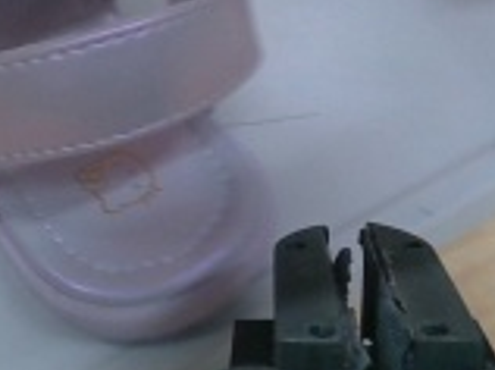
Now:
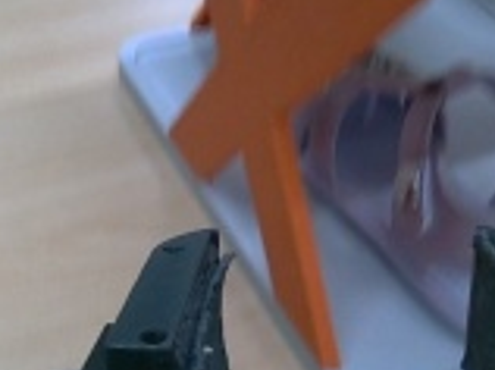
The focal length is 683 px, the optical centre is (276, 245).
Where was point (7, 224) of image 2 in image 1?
out of view
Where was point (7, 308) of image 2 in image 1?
out of view
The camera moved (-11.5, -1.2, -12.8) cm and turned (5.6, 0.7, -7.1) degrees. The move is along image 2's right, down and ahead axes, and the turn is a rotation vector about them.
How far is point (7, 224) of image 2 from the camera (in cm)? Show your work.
Match in image 1: out of view, so can't triangulate
Estimated depth ≈ 29.0 cm
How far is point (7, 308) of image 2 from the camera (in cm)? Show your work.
Match in image 1: out of view, so can't triangulate
Estimated depth ≈ 26.2 cm
